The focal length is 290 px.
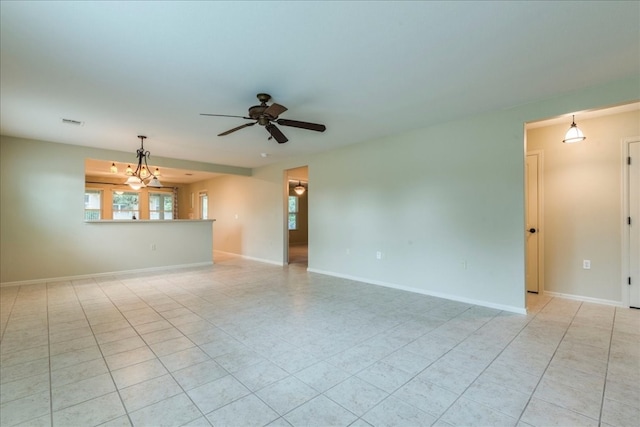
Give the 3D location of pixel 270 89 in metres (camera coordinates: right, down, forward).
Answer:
(-0.50, -1.26, 2.97)

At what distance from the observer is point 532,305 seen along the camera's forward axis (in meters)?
3.76

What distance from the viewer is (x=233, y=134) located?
15.0 feet

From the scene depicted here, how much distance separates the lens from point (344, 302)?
394 cm

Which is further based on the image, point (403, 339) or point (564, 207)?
point (564, 207)

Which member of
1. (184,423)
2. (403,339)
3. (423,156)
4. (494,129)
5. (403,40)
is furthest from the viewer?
(423,156)

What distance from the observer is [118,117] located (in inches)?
150

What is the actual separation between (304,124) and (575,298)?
14.2ft

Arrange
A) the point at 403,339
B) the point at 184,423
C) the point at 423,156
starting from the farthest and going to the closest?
the point at 423,156 → the point at 403,339 → the point at 184,423

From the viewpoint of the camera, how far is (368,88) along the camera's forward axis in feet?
9.80

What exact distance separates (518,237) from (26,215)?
7.44m

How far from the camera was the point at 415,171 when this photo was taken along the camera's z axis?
14.5 feet

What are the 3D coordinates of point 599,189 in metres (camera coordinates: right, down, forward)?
(3.66, -0.31, 3.82)

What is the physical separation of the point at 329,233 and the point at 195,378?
3891 mm

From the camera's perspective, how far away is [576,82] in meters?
2.87

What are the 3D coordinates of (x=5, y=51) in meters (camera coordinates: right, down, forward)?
(-2.47, -1.27, 2.29)

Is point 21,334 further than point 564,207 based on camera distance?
No

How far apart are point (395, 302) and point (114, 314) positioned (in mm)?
3482

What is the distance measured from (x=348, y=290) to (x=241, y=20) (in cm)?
374

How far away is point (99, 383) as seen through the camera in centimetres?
205

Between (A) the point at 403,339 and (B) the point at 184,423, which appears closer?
(B) the point at 184,423

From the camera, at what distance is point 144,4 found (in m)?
1.79

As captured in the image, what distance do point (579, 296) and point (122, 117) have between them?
6560 millimetres
